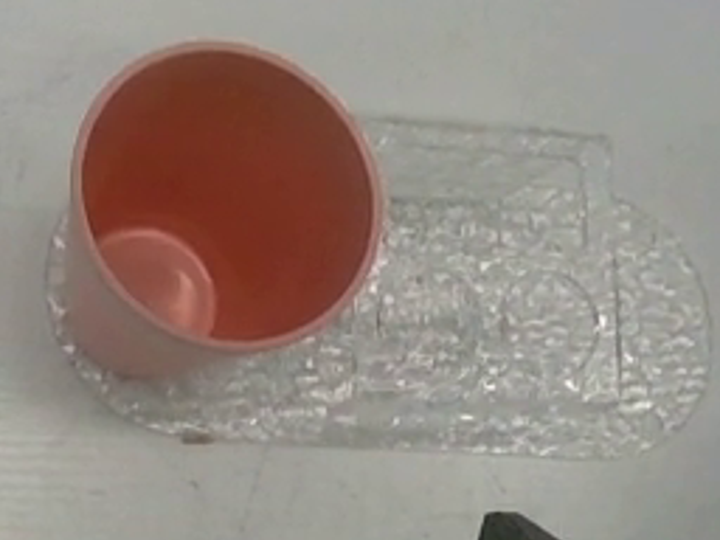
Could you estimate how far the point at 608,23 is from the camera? about 21.1 inches
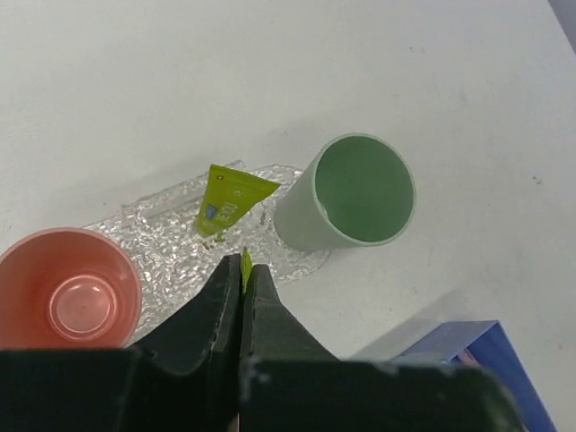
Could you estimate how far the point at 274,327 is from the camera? about 3.5 inches
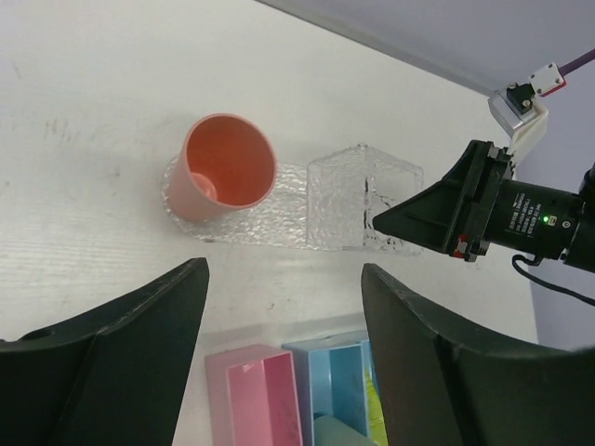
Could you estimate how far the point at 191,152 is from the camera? about 14.8 inches
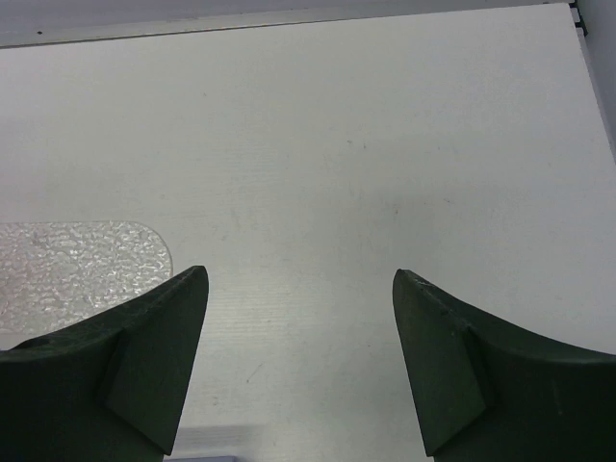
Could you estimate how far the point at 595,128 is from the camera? about 15.9 inches
